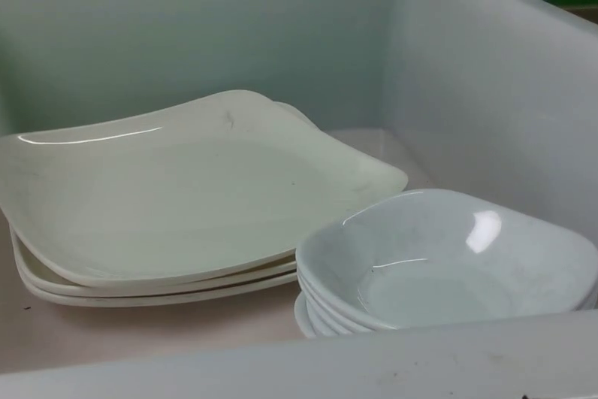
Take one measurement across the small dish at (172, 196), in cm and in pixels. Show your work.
True size: about 24.8 cm
Edge pixels: (13, 227), (367, 154)
Size in pixels = sqrt((367 - 13)^2 + (227 - 154)^2) = 361 px
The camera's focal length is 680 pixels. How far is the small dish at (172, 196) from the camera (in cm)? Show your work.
Depth = focal length * true size / size in pixels = 680 * 24.8 / 361 = 46.7 cm
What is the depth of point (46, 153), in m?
0.525
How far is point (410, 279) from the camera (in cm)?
35.9
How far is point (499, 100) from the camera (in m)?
0.420
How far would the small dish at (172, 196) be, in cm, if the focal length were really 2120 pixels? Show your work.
Depth = focal length * true size / size in pixels = 2120 * 24.8 / 361 = 145.6 cm
